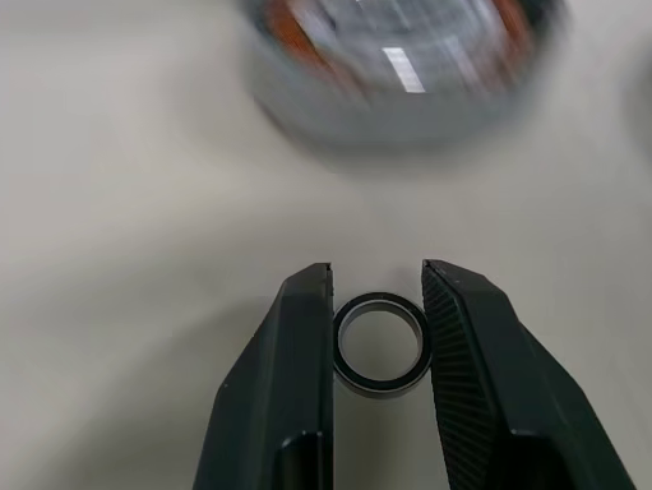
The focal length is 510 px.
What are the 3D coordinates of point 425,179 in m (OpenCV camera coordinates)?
(0.027, -0.018, 0.137)

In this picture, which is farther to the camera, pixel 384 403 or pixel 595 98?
pixel 595 98

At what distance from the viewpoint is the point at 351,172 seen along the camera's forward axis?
140 mm

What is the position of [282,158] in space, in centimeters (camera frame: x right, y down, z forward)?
(-1.2, -2.5, 14.4)

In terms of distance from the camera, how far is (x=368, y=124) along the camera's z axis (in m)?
0.13

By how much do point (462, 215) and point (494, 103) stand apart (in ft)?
0.10

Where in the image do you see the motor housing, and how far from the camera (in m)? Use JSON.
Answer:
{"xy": [400, 37], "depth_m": 0.140}

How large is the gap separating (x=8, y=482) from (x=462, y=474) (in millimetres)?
83

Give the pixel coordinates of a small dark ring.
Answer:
[377, 345]

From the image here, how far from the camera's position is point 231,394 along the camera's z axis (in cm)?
6.6

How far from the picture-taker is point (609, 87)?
0.523 feet

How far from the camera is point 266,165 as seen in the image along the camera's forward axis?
0.14 m

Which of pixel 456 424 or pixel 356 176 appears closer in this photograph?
pixel 456 424

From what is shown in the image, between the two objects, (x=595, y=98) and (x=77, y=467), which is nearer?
(x=77, y=467)

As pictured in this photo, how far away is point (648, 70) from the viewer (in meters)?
0.16

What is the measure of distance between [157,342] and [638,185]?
130 millimetres

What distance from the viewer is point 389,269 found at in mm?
116

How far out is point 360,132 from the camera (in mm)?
134

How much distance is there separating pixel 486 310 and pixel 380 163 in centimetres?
7.7
